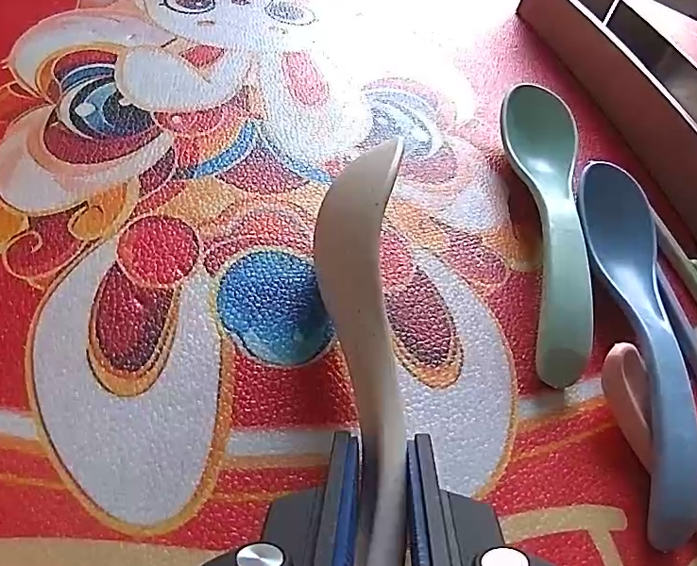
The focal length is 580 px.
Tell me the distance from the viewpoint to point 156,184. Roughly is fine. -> Approx. 175 mm.
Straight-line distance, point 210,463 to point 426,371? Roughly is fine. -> Approx. 63 mm.
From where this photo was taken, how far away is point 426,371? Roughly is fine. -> Approx. 154 mm.
